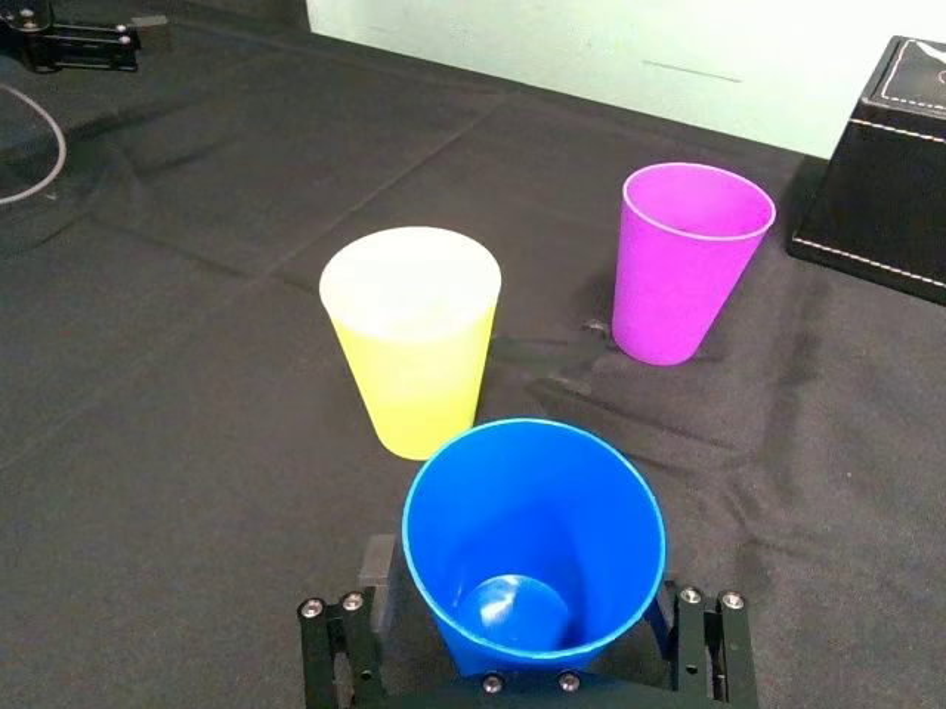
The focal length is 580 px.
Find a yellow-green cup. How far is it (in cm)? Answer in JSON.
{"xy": [414, 340], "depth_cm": 18.5}
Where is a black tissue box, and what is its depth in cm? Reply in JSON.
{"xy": [889, 161], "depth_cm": 30.0}
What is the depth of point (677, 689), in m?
0.132
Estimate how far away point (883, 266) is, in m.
0.332
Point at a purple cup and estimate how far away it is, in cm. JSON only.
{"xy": [688, 260], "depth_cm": 23.6}
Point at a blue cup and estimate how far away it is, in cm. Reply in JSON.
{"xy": [531, 547], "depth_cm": 18.7}
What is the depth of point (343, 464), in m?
0.250
